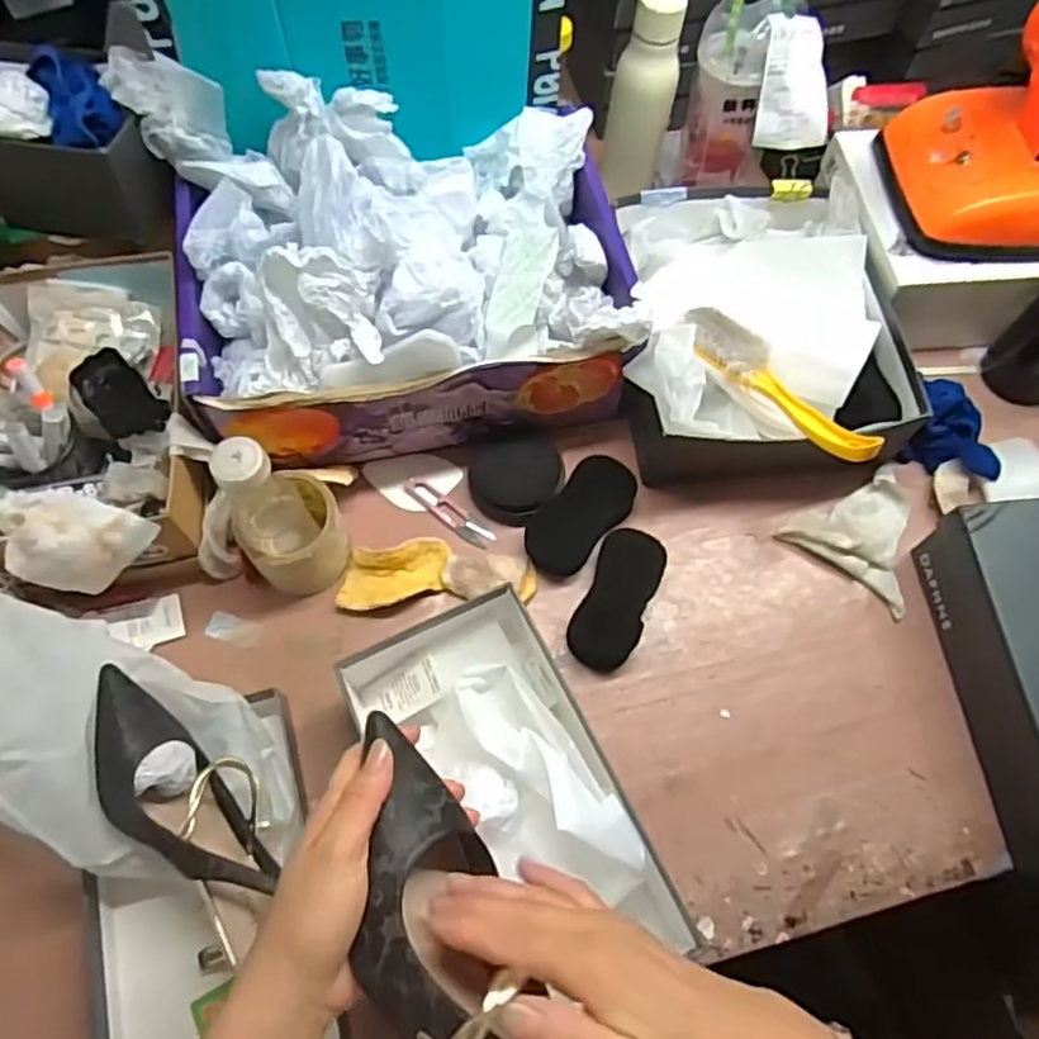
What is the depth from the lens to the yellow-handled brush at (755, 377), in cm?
68.9
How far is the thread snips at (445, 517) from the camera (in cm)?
73.6
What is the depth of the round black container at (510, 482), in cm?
71.9
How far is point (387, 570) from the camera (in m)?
0.681
